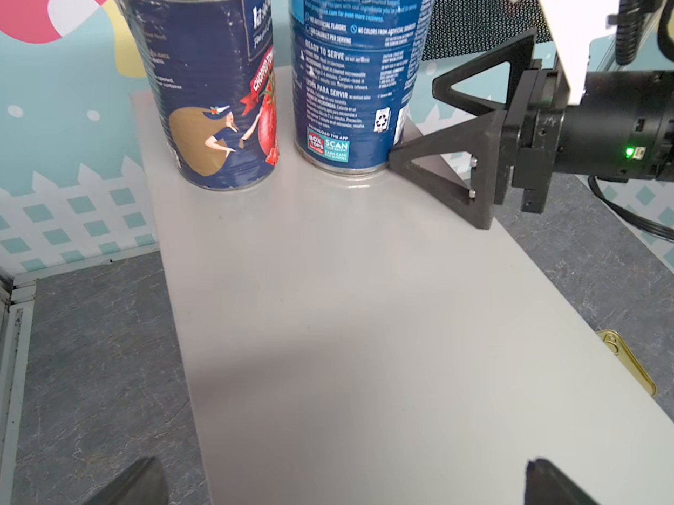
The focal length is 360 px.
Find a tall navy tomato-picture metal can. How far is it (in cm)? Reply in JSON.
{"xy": [195, 8], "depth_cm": 16.3}
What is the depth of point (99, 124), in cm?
50.2
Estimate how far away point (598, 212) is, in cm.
77.8
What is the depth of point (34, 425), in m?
0.479
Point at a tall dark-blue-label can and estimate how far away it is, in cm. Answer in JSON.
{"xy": [360, 6], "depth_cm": 18.0}
